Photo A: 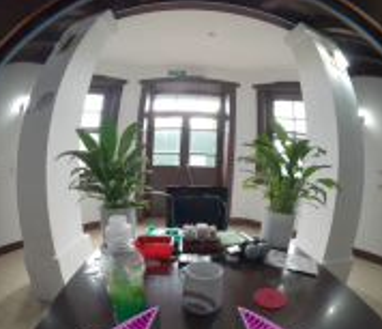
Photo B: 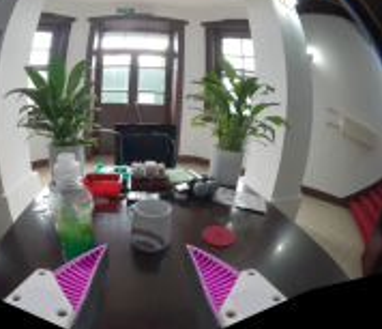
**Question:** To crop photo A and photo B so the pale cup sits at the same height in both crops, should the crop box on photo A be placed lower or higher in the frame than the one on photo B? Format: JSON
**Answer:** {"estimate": "lower"}

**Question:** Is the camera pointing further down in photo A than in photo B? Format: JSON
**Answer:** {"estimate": "no"}

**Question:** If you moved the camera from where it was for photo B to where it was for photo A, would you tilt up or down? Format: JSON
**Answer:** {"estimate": "up"}

